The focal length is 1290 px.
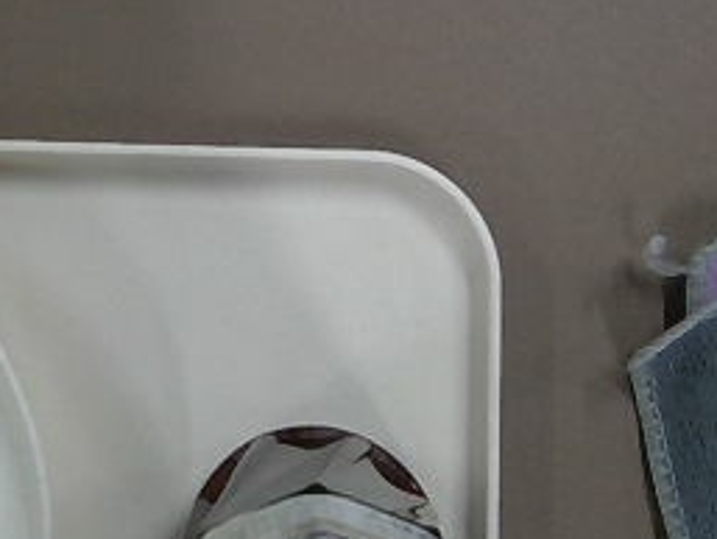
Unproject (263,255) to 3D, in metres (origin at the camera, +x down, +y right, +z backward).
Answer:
(-0.004, -0.025, -0.344)

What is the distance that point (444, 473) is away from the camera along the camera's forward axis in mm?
348

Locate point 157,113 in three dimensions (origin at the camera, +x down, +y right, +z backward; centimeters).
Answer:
(-4.2, -5.4, -34.3)

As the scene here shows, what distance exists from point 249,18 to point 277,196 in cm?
4.9

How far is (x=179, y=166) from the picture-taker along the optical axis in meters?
0.341

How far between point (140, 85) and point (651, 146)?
5.44 inches

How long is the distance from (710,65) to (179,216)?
0.148 meters

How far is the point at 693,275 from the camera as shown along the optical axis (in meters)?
0.343

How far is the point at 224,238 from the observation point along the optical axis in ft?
1.125

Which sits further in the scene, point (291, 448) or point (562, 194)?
point (562, 194)

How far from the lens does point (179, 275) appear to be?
1.121 feet

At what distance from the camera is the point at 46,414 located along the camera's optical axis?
0.339 metres

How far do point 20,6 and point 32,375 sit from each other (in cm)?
9.9

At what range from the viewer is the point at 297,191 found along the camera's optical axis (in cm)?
34.4

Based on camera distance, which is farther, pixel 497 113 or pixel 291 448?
pixel 497 113

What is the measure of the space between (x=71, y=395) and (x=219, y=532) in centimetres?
7.6

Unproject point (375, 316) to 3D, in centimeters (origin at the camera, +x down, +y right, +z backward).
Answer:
(1.2, 0.4, -34.6)

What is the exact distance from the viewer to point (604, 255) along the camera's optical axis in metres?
0.352

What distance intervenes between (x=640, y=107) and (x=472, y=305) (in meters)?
0.070

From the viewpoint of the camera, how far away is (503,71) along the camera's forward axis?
35.0 cm
